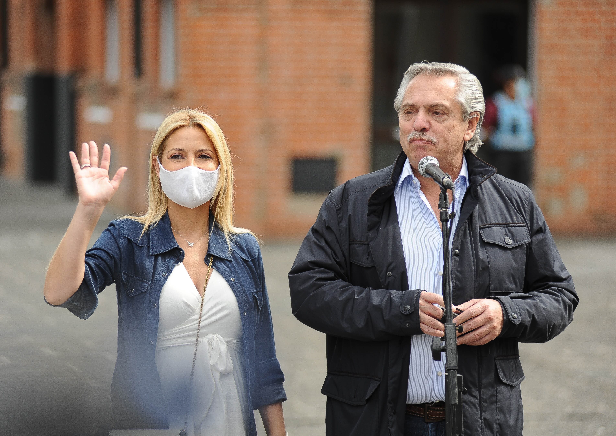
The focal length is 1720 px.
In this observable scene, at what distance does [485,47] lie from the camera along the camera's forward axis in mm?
24969

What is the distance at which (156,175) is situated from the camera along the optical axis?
641 centimetres

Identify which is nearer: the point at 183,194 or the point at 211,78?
the point at 183,194

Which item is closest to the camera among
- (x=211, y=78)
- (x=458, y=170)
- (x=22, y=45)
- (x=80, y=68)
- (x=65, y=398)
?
(x=65, y=398)

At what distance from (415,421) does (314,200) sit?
56.2ft

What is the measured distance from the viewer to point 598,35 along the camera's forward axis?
77.8 feet

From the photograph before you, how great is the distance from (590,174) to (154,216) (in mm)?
18371

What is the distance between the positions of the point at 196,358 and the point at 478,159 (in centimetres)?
139

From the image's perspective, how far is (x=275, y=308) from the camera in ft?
53.7

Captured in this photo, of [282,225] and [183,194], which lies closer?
[183,194]

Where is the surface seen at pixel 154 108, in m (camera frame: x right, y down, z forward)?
(-2.30, -1.64, 25.86)

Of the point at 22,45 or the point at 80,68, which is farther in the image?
the point at 22,45

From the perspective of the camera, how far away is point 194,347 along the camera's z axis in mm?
6016

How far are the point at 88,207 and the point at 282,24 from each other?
1717cm

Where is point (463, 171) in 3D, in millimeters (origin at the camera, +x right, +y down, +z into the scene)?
(589, -175, 6535)

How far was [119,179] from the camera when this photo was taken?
599 cm

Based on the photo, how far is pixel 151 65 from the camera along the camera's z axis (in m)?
26.4

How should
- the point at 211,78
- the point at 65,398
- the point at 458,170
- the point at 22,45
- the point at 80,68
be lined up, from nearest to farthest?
the point at 65,398 < the point at 458,170 < the point at 211,78 < the point at 80,68 < the point at 22,45

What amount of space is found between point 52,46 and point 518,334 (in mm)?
39607

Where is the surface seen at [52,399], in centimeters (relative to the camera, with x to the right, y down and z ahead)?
(-82, 58, 550)

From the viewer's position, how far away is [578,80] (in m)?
23.9

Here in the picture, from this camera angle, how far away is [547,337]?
624 centimetres

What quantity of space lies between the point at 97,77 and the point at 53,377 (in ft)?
90.8
